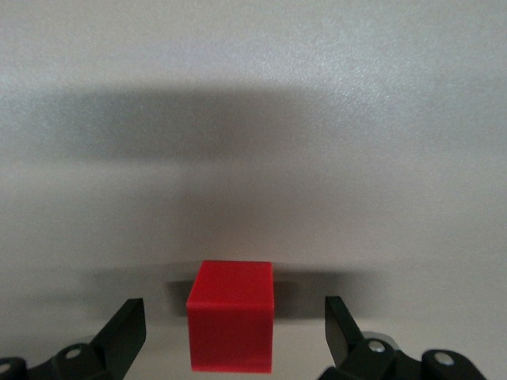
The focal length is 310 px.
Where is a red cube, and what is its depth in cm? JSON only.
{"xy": [232, 327], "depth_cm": 12.7}
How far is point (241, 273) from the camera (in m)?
0.145
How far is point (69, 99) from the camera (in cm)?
13.2
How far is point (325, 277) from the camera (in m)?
0.154
